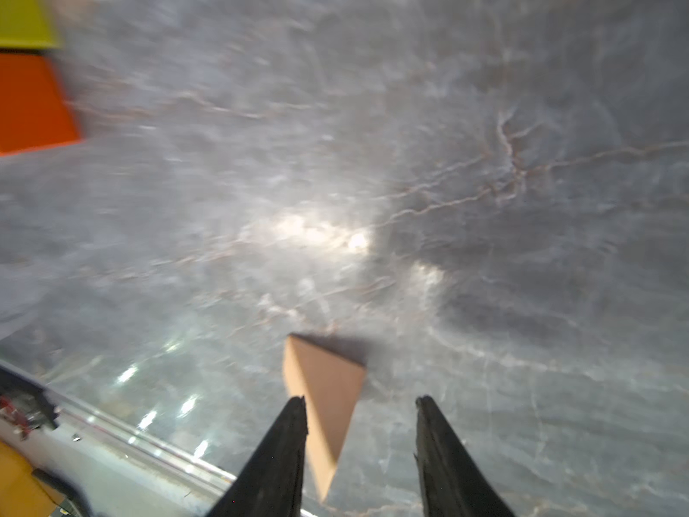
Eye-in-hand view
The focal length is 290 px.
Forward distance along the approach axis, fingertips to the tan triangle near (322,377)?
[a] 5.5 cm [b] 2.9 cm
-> b
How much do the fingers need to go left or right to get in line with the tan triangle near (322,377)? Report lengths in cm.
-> left: 1.6 cm
